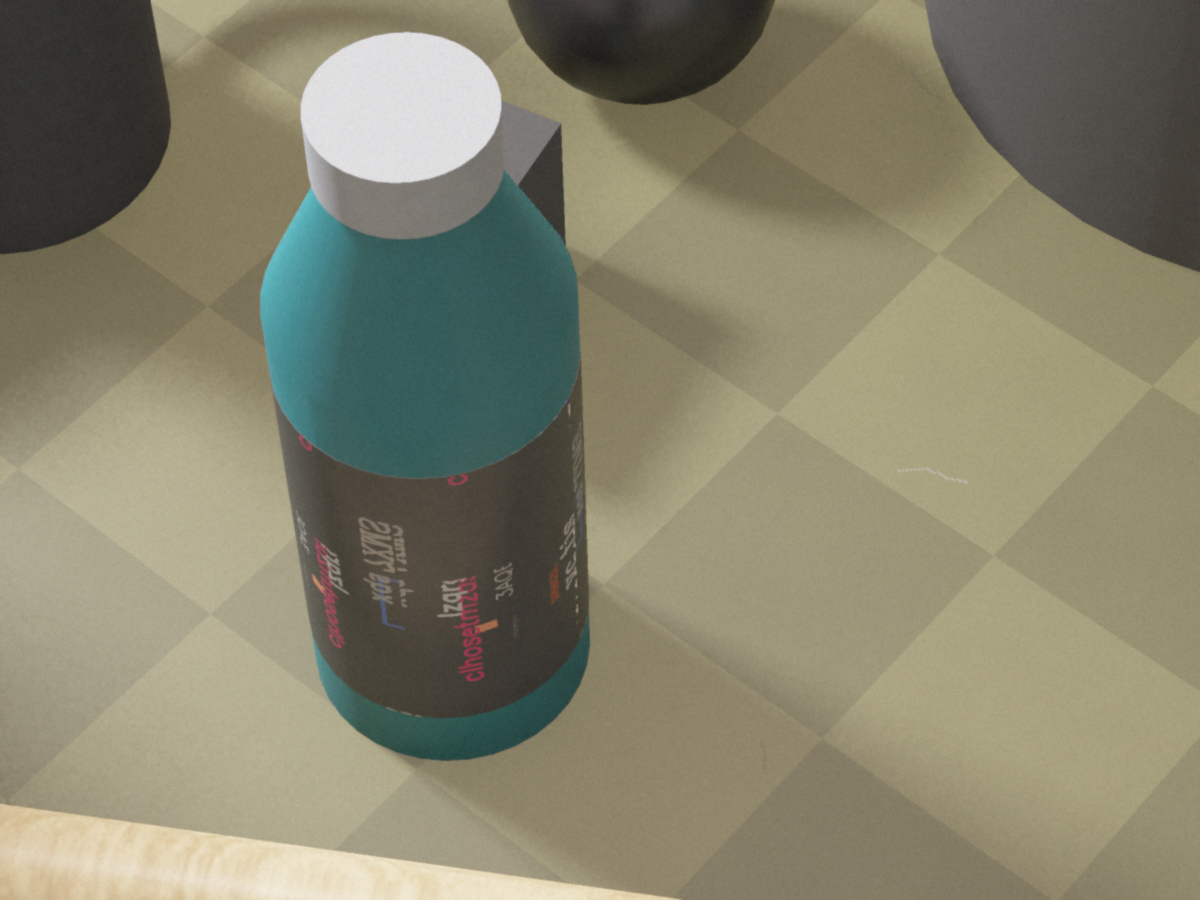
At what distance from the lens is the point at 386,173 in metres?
0.481

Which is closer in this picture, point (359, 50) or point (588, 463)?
point (359, 50)

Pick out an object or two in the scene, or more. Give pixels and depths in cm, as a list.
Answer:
- bottle (429, 409): 51.0 cm

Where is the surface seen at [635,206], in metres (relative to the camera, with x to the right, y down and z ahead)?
(0.007, -0.050, 0.671)

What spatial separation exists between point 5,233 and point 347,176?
7.75 inches

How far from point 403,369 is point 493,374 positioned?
0.57 inches

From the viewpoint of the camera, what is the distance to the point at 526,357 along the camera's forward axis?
1.682 ft

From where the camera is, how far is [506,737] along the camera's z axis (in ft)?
1.942

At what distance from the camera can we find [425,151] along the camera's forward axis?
48.4cm

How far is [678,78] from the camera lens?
659mm

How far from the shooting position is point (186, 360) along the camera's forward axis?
649 millimetres

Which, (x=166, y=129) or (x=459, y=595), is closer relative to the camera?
(x=459, y=595)

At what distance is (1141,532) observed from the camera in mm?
621

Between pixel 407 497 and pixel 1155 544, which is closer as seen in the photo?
pixel 407 497

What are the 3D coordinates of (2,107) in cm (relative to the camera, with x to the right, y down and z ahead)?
(-11.5, -6.6, 63.2)

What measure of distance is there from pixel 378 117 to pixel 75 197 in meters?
0.186

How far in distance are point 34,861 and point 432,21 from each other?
8.94 inches

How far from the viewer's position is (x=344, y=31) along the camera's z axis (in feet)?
2.299
